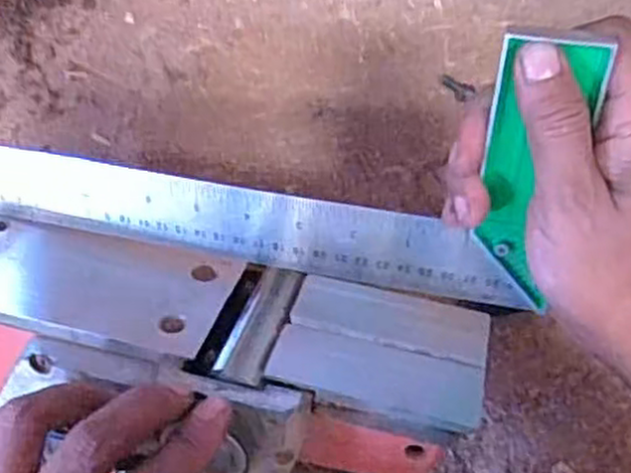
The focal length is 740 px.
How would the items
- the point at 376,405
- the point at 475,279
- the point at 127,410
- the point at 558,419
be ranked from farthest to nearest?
the point at 558,419 → the point at 475,279 → the point at 376,405 → the point at 127,410

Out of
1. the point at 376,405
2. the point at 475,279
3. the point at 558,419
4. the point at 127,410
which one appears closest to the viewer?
the point at 127,410

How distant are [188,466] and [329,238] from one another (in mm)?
121

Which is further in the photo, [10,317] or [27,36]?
[27,36]

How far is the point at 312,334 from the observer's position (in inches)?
13.03

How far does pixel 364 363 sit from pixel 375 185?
0.548 feet

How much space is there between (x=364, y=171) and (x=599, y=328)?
215mm

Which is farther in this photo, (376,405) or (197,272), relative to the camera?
(197,272)

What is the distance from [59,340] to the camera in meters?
0.32

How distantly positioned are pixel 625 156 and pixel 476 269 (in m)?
0.09

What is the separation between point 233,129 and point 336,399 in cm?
21.8

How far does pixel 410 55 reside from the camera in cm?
46.8

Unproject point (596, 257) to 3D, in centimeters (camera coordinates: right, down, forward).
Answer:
(10.0, 0.8, 26.4)

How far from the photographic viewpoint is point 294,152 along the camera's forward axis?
18.20 inches

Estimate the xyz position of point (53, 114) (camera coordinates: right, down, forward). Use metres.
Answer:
(-0.164, -0.076, 0.460)

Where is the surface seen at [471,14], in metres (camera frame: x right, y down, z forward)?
(0.099, -0.141, 0.472)

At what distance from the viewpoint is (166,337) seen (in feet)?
1.05

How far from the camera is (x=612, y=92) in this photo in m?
0.27

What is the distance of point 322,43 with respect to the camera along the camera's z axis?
0.47 metres

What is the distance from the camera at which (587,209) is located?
0.852 ft

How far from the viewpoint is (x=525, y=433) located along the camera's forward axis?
1.498 feet

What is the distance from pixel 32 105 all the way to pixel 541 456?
0.38 meters

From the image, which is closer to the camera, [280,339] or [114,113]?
[280,339]
